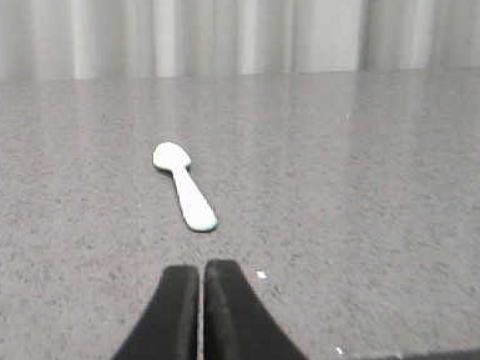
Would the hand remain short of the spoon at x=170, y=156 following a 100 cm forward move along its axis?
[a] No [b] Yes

[a]

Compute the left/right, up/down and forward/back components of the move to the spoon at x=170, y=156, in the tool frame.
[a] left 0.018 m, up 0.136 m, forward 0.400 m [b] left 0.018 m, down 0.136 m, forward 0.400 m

[b]

